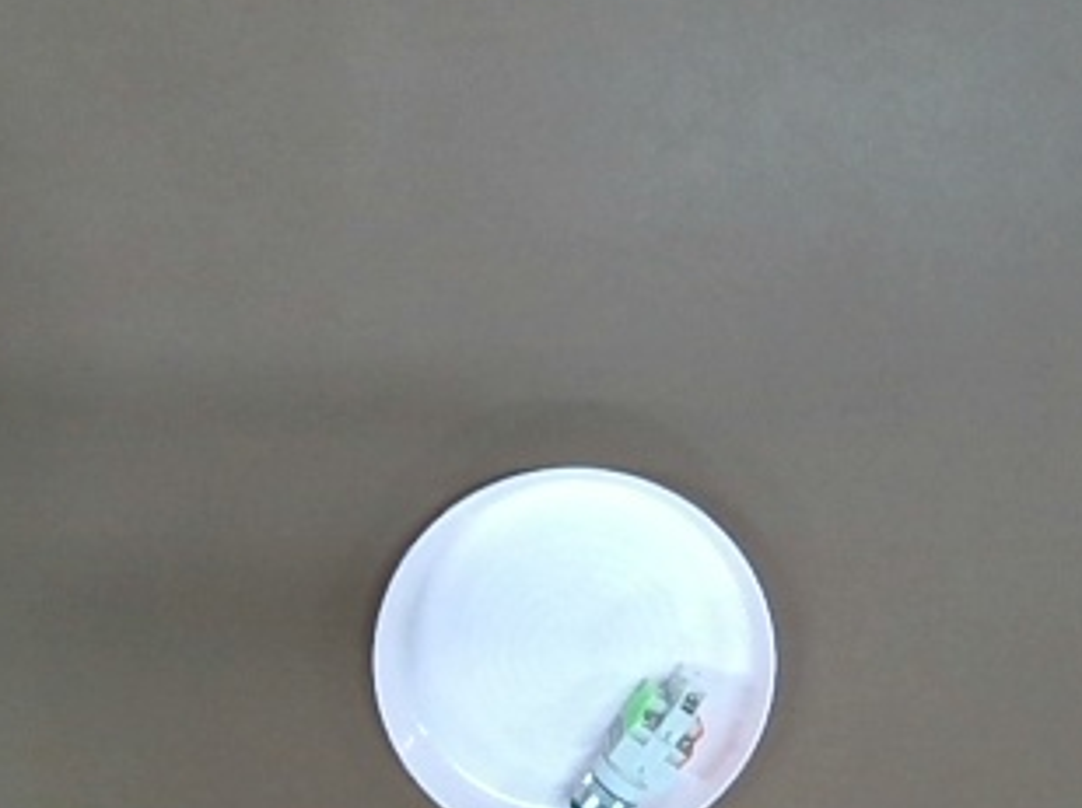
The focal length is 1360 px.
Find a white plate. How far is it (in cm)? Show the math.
Position in the image: (558, 585)
Edge pixels: (376, 662), (775, 662)
Size in the image = 775 - 376 = 399 px
True size ~ 18.4 cm
Distance = focal length * true size / size in the image = 1360 * 18.4 / 399 = 62.7 cm
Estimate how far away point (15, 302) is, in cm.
61.5
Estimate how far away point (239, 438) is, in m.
0.623
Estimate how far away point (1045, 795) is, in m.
0.643
